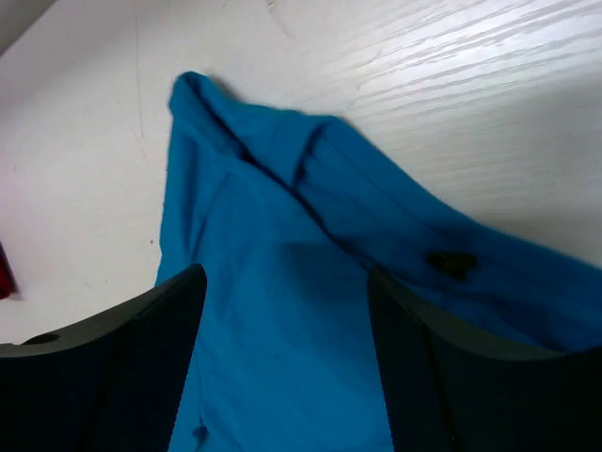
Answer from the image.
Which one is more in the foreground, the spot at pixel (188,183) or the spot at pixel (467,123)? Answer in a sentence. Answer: The nearer one is the spot at pixel (467,123).
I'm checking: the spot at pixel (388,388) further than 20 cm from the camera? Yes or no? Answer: no
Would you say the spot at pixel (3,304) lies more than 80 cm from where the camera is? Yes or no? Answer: no
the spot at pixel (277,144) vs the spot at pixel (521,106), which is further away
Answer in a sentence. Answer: The spot at pixel (277,144) is the more distant one.
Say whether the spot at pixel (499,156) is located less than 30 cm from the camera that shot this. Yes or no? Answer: yes
